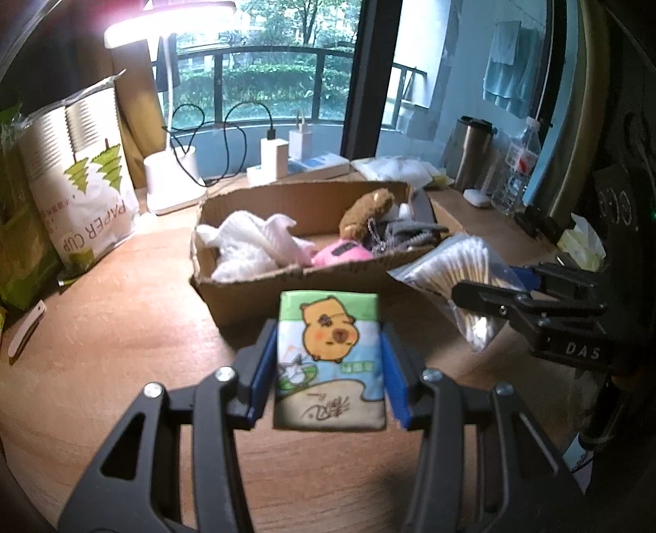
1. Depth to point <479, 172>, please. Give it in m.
0.460 metres
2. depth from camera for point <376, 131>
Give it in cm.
55.2 centimetres
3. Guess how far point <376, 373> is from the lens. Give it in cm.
9.7 centimetres
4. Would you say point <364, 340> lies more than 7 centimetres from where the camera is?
yes
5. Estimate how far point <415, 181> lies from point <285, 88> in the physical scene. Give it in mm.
375 millimetres
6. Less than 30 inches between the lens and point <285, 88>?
yes
